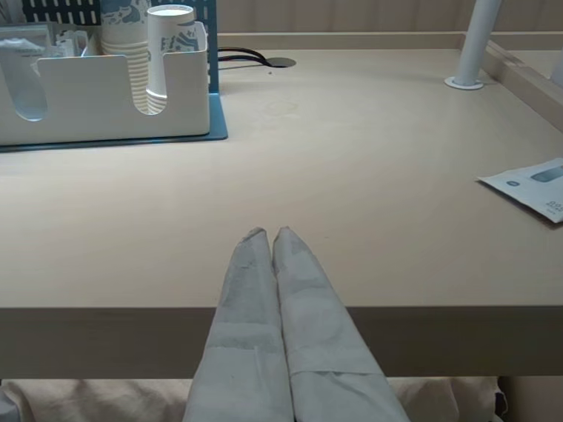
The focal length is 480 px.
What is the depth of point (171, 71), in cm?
54.6
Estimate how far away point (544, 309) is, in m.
0.37
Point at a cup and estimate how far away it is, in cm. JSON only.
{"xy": [164, 23], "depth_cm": 52.4}
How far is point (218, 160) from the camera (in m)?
0.56
